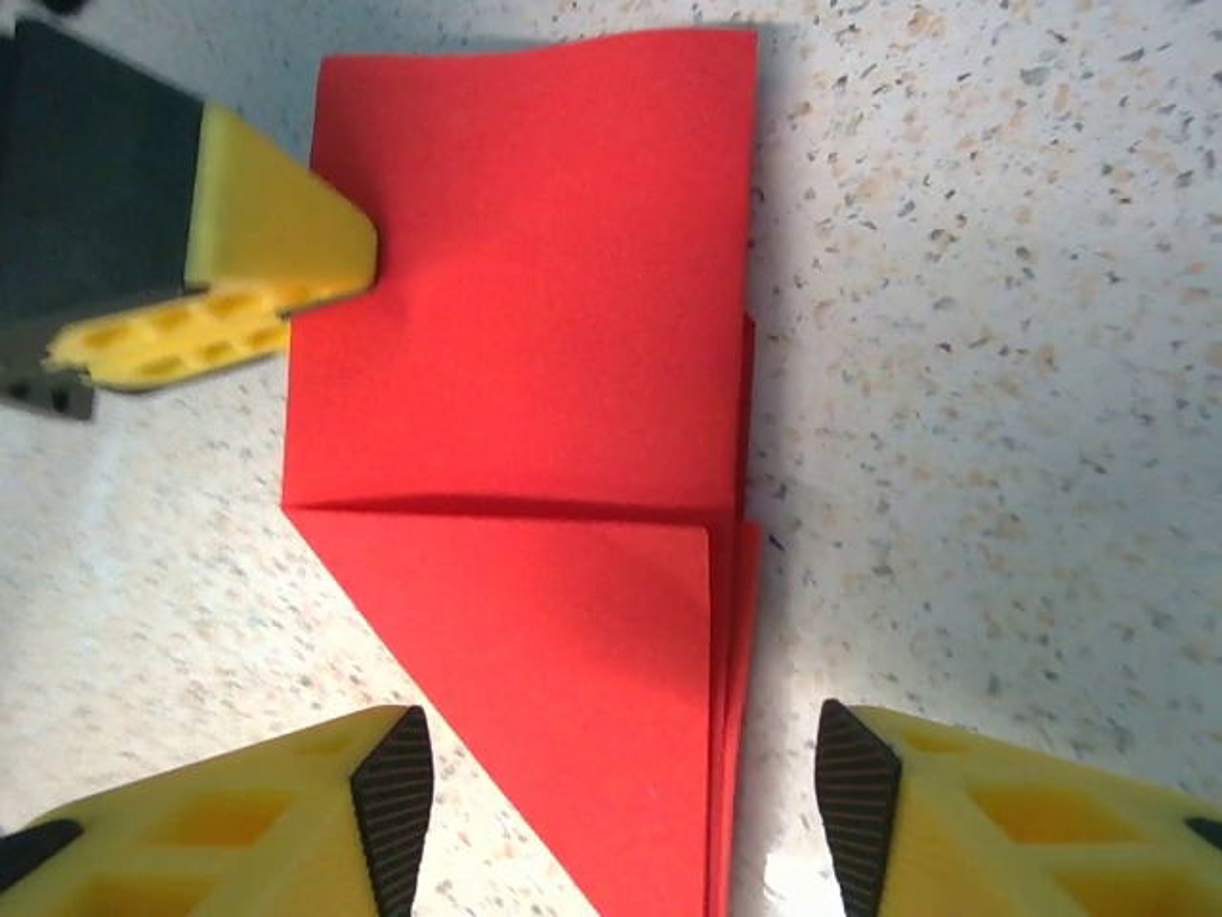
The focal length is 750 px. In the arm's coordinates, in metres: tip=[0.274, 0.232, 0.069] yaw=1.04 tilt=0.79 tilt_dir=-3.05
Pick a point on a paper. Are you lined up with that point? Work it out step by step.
Paper: pixel (516, 453)
Going straight down, the gripper lands at: (785, 684)
Gap right in the picture ≈ -0.048 m
Gap up in the picture ≈ 0.047 m
Picture right, in the arm's axes = (cos(yaw), sin(yaw)) = (cos(1.04), sin(1.04)) = (0.506, 0.862)
Picture up, in the arm's axes = (-sin(yaw), cos(yaw)) = (-0.862, 0.506)
Move = gap right · picture right + gap up · picture up = -0.048 · (0.506, 0.862) + 0.047 · (-0.862, 0.506) = (-0.065, -0.018) m
Goal = tip + move = (0.274, 0.232) + (-0.065, -0.018) = (0.209, 0.214) m
Length of the move = √((-0.065)² + (-0.018)²) = 0.067 m
Lined up (within 0.02 m)? 0.067 ≥ 0.02, so no
